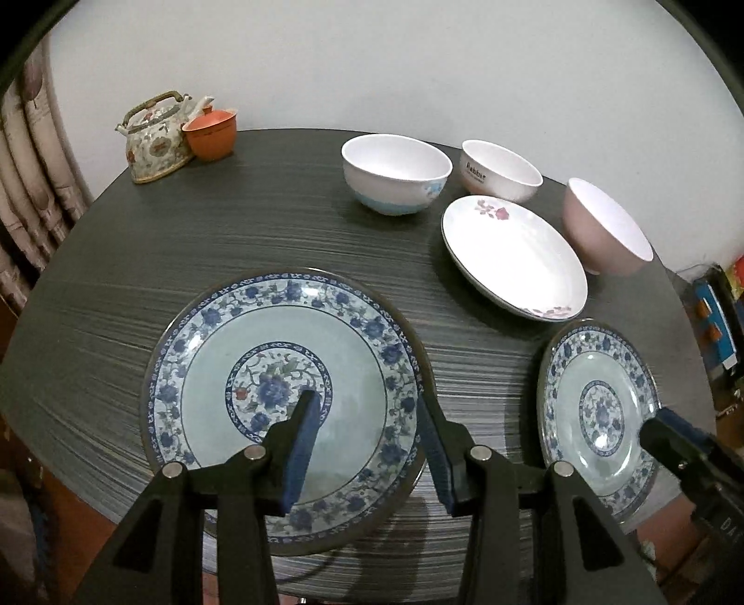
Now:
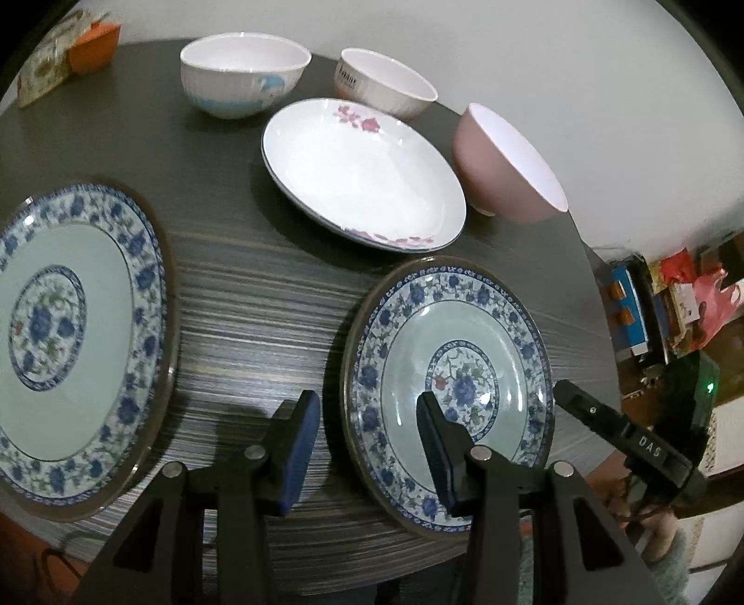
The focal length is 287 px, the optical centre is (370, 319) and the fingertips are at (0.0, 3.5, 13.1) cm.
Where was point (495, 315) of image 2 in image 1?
[615, 357]
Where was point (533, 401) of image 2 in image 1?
[647, 420]
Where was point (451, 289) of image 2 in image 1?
[586, 343]
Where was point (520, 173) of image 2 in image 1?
[615, 237]
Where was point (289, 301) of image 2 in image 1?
[488, 366]
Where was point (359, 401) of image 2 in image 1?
[548, 429]
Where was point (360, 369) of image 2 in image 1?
[546, 407]
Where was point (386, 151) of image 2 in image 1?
[519, 235]
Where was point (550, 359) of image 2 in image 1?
[656, 386]
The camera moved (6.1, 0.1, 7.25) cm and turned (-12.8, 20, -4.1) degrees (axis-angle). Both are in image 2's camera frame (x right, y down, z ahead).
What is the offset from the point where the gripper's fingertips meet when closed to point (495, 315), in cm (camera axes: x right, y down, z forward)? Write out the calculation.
Same point in image 1: (615, 357)
Lens distortion: too large to triangulate
Depth by eye ≈ 21.8 cm
Right of the camera ≈ 10.2 cm
Down from the camera ≈ -0.3 cm
From the fingertips = (right, down, depth) − fingertips = (10.2, -0.3, 21.8) − (0.0, 3.5, 13.1) = (10.2, -3.8, 8.7) cm
Between the fingers? no
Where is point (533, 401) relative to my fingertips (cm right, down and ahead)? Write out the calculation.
Same point in image 1: (647, 420)
Lens distortion: too large to triangulate
Depth by eye ≈ 20.9 cm
Right of the camera ≈ 13.9 cm
Down from the camera ≈ 7.0 cm
From the fingertips = (right, down, depth) − fingertips = (13.9, 7.0, 20.9) − (0.0, 3.5, 13.1) = (13.9, 3.5, 7.8) cm
Between the fingers? no
